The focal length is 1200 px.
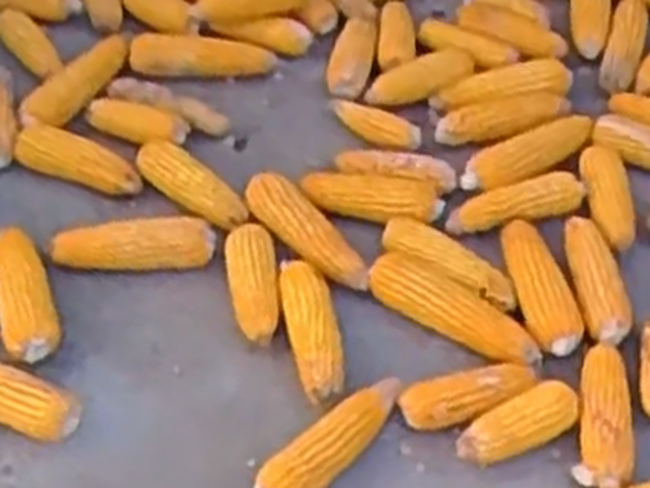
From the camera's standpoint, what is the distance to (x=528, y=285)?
4.674ft

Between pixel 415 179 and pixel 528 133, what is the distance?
0.609 ft

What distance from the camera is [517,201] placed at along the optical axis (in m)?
1.565

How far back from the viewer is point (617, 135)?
163.8 centimetres

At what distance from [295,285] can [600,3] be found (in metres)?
0.817

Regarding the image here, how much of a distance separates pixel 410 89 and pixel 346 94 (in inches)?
3.70

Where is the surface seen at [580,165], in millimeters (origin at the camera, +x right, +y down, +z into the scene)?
(346, -105, 1605)

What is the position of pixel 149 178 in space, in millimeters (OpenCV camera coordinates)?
(-232, -88, 1603)

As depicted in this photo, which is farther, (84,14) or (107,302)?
(84,14)

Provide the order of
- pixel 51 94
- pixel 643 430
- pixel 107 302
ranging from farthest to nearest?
pixel 51 94
pixel 107 302
pixel 643 430

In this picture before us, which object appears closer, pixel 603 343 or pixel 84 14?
pixel 603 343

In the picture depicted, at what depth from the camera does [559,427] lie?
1.352 meters

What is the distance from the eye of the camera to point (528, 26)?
6.152 ft

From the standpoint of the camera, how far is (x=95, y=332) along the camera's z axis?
4.879ft

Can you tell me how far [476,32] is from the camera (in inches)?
72.27

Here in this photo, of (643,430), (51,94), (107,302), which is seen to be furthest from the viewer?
(51,94)

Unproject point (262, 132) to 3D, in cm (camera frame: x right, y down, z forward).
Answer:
(-8.8, -15.7, 168.9)

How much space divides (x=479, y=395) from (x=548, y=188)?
1.083 ft

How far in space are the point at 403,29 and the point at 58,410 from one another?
78.6 cm

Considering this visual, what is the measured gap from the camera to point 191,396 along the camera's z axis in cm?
142.9

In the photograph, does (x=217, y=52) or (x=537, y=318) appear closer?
(x=537, y=318)

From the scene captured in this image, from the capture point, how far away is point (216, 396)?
1423 millimetres

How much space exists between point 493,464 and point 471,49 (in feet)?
2.300
